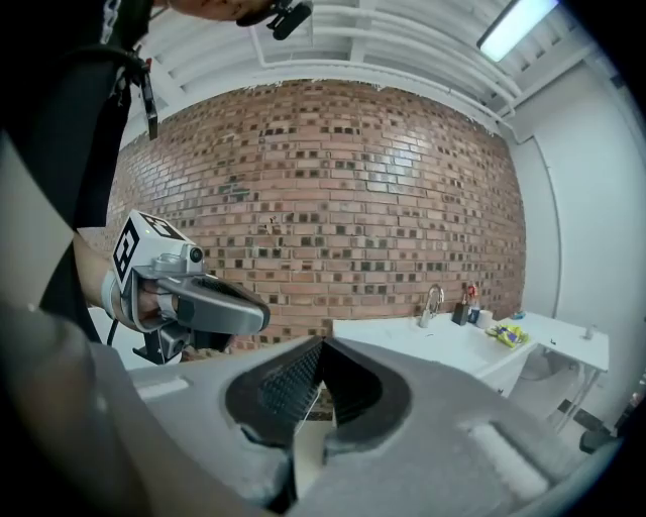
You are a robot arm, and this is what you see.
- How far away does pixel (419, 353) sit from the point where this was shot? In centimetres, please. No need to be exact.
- approximately 54 cm
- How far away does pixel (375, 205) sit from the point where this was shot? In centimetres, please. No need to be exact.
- approximately 76 cm
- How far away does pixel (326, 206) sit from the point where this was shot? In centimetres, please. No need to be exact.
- approximately 76 cm
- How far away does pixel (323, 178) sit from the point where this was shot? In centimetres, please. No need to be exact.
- approximately 75 cm
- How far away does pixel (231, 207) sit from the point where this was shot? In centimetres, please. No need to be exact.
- approximately 76 cm
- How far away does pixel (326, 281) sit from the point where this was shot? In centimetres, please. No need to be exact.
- approximately 77 cm
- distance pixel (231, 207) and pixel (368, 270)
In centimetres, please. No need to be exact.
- approximately 83 cm
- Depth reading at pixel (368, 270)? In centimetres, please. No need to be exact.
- approximately 77 cm
